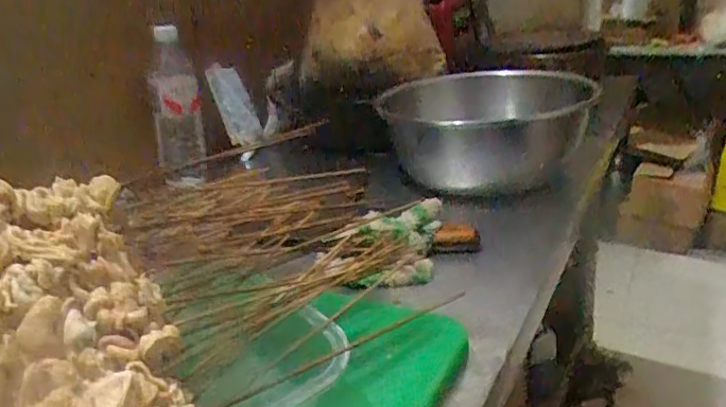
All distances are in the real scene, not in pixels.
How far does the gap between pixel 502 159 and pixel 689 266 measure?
5.211 feet

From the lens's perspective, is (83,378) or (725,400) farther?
(725,400)

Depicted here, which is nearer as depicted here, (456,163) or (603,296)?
(456,163)

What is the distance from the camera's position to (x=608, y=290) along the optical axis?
1908 millimetres

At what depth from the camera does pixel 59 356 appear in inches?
12.28

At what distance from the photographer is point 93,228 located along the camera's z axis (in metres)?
0.354

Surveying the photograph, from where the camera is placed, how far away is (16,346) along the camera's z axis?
304 millimetres

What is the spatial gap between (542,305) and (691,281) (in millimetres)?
1700

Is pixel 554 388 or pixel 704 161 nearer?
pixel 554 388

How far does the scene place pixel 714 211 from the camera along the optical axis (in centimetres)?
205.4

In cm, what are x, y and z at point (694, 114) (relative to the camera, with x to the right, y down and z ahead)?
(112.0, -29.9, 199.3)

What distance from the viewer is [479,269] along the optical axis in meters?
0.616

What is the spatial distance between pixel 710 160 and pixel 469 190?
1.694 m

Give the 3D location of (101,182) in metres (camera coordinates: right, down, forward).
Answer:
(-0.166, -0.013, 0.374)

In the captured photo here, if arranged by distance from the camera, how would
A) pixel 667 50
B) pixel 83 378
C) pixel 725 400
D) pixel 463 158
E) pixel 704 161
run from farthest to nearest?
pixel 704 161
pixel 667 50
pixel 725 400
pixel 463 158
pixel 83 378

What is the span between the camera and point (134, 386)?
0.311 m

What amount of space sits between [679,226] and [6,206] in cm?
214.5

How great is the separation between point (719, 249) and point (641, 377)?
2.360 ft

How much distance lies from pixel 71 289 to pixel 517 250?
17.93 inches

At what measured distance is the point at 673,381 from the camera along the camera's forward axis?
61.40 inches

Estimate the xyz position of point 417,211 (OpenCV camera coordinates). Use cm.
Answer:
(5.9, 0.9, 64.0)

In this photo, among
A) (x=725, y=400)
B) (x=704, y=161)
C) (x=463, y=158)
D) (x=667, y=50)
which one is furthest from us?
(x=704, y=161)

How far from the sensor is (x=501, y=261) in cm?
63.1
